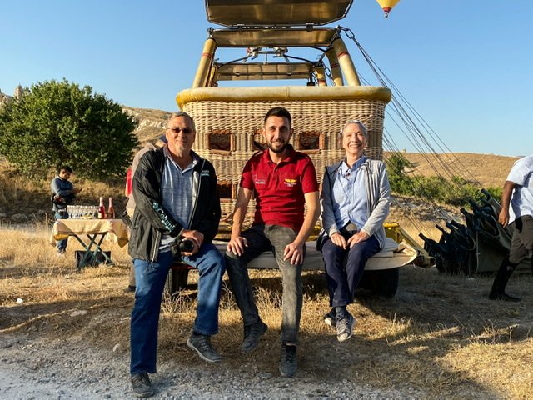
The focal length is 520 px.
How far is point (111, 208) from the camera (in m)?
8.285
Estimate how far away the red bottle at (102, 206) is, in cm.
771.3
